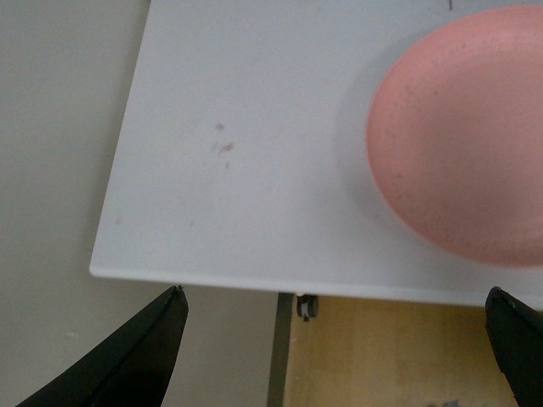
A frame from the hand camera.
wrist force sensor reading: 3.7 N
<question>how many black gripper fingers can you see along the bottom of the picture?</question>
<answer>there are two gripper fingers.</answer>
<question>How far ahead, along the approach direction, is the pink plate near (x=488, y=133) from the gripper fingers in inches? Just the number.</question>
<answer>9.0</answer>
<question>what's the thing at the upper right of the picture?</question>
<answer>a pink plate</answer>
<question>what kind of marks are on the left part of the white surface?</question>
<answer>a few small brownish spots</answer>
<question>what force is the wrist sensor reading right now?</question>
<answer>the wrist force sensor reads 3.7 N.</answer>
